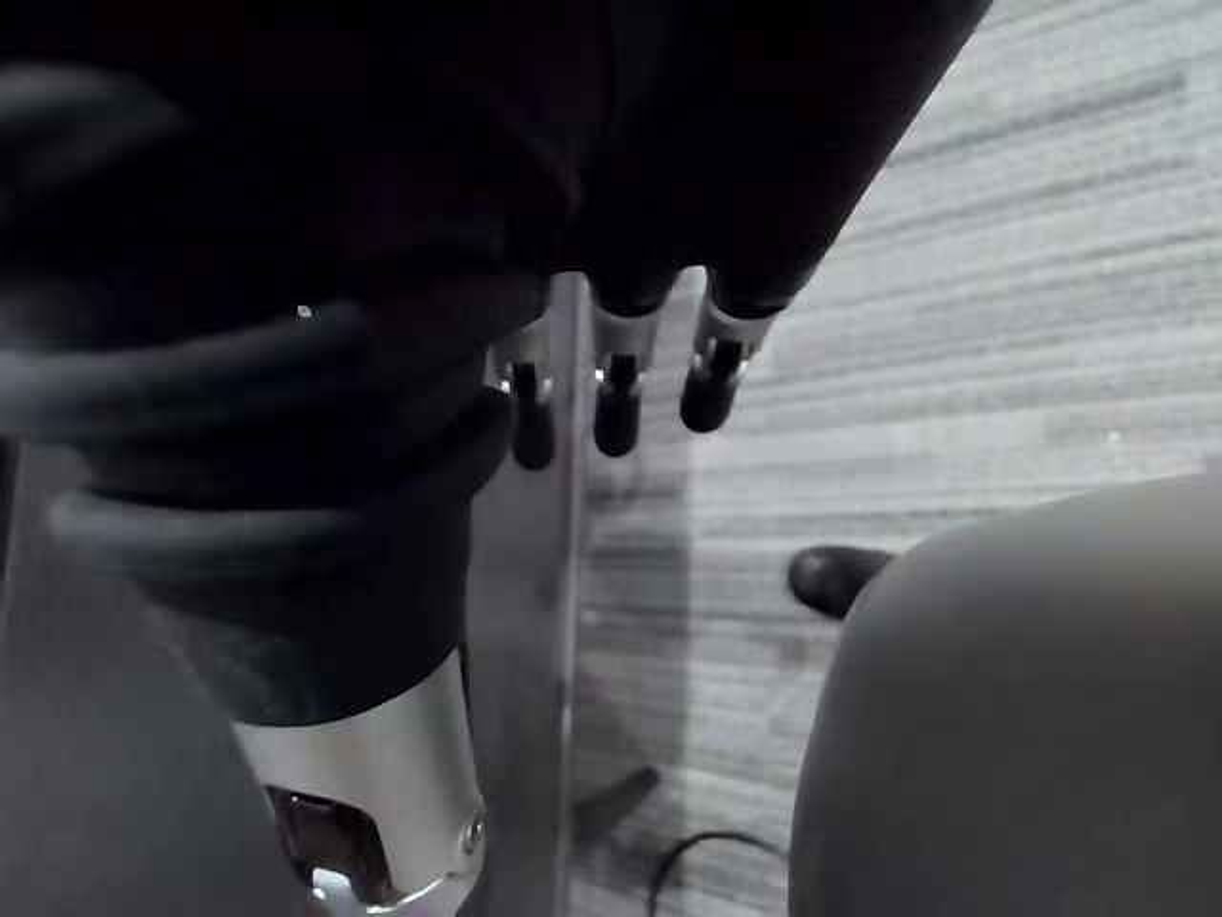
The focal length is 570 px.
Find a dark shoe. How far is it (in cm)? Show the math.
Position in the image: (829, 574)
Endpoints: (804, 605), (851, 547)
Apparent size = sqrt((851 - 804)^2 + (605 - 547)^2) = 75 px
Physical size ≈ 7.3 cm
Depth = focal length * physical size / apparent size = 570 * 7.3 / 75 = 55.5 cm
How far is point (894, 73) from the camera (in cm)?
6.6
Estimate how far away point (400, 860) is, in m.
0.098
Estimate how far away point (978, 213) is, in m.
0.530
